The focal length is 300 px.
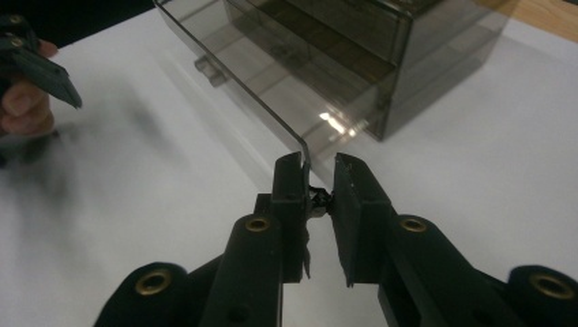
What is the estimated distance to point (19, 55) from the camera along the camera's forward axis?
0.178 metres

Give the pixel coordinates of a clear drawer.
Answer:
[273,102]

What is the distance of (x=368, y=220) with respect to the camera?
0.242ft

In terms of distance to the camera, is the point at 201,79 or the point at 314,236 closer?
the point at 314,236

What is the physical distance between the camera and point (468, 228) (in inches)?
7.51

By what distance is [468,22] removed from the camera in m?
0.190

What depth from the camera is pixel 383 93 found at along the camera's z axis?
0.188 m

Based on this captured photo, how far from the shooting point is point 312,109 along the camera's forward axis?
25.9 centimetres

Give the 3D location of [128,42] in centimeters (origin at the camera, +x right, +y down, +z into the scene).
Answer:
(-19.0, -14.3, 34.9)

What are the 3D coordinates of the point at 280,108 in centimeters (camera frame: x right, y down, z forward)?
(-0.7, -4.9, 26.4)

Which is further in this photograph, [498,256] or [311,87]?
[311,87]

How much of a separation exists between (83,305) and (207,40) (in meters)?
0.274

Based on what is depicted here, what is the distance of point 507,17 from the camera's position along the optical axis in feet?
0.743

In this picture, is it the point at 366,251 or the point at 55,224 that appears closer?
the point at 366,251

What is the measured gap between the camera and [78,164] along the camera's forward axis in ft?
0.838

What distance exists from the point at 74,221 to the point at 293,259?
0.222m

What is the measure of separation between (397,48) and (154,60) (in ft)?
0.874

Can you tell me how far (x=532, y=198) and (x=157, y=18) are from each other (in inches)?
16.83
